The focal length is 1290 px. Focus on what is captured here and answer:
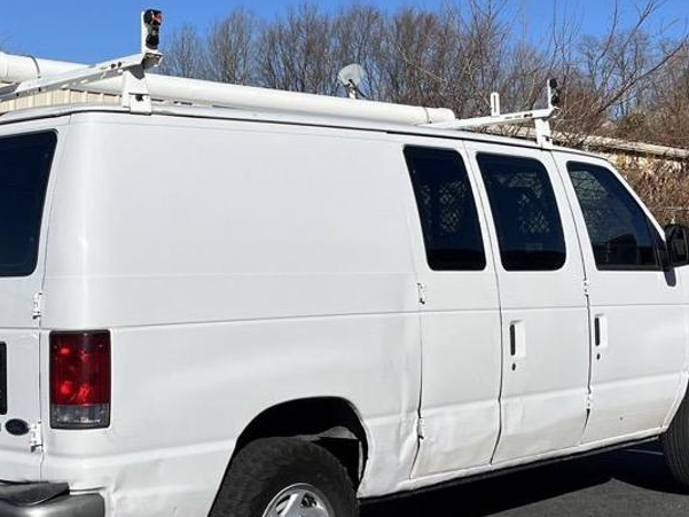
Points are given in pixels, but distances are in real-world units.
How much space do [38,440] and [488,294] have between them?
7.81 feet

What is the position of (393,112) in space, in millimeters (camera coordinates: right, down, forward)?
(253, -748, 6584)

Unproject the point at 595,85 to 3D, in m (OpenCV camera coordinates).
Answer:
(3.96, -2.74, 20.28)

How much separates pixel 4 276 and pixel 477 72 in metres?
15.2

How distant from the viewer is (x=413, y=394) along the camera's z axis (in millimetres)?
5732

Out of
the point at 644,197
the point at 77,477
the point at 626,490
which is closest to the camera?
the point at 77,477

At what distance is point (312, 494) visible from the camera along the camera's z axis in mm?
5287

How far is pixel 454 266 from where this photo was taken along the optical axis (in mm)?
6031

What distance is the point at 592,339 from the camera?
268 inches

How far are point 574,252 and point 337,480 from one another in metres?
2.13

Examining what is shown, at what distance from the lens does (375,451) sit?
5581 mm

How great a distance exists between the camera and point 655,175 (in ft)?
54.8

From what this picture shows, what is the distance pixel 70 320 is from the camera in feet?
15.0

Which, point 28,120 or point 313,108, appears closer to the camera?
point 28,120

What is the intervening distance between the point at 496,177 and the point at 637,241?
4.23ft

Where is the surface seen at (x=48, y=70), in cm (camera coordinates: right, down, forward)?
(-139, -88, 595)

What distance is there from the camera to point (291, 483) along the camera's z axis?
5165 mm

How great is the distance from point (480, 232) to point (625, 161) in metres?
11.7

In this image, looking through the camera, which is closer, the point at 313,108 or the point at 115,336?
the point at 115,336

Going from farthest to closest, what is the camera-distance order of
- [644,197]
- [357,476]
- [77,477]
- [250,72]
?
1. [250,72]
2. [644,197]
3. [357,476]
4. [77,477]

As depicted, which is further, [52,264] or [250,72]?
[250,72]

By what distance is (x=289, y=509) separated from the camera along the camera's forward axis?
5.21 meters

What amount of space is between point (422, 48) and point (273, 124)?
22.4m
